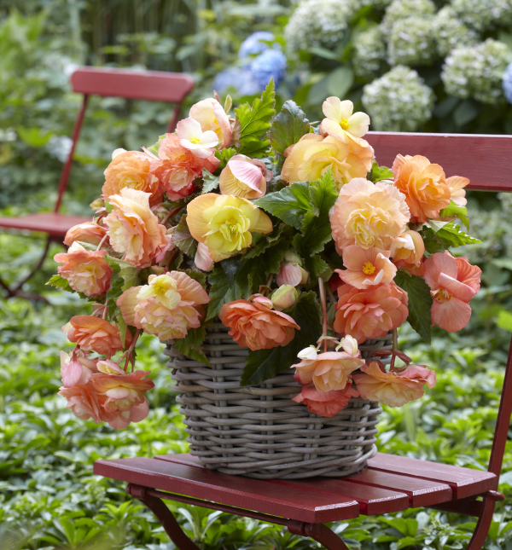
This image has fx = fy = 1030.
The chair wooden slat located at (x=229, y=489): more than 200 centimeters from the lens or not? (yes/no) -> no
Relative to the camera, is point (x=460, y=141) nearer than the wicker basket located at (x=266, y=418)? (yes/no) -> no
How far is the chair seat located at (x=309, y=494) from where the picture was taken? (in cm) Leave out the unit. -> 106.2
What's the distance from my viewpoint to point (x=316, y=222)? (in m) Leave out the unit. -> 1.056
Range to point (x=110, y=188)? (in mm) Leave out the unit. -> 1142
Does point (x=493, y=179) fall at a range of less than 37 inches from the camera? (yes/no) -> no
